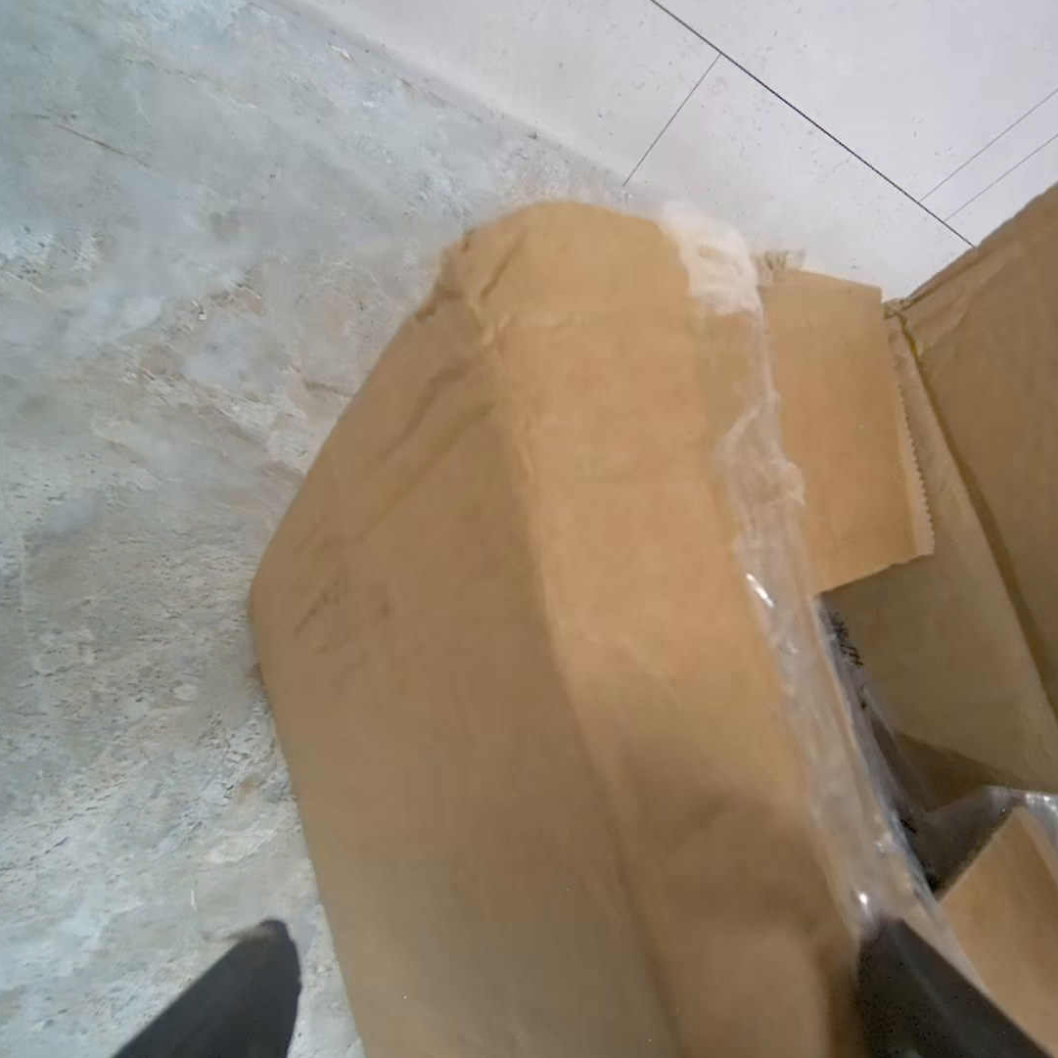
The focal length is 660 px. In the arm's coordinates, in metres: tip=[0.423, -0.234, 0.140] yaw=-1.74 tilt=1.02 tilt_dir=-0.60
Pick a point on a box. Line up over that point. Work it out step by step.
Box: pixel (537, 584)
Going straight down, the gripper lands at: (568, 956)
Offset right in the picture ≈ -0.021 m
Offset up in the picture ≈ 0.040 m
Picture right, in the arm's axes = (cos(yaw), sin(yaw)) = (cos(-1.74), sin(-1.74)) = (-0.168, -0.986)
Picture up, in the arm's axes = (-sin(yaw), cos(yaw)) = (0.986, -0.168)
Move = offset right · picture right + offset up · picture up = -0.021 · (-0.168, -0.986) + 0.040 · (0.986, -0.168) = (0.043, 0.014) m
New position = tip + move = (0.423, -0.234) + (0.043, 0.014) = (0.466, -0.220) m
Length of the move = √(0.043² + 0.014²) = 0.045 m
Lined up before the move (within 0.02 m)? 0.045 ≥ 0.02, so no
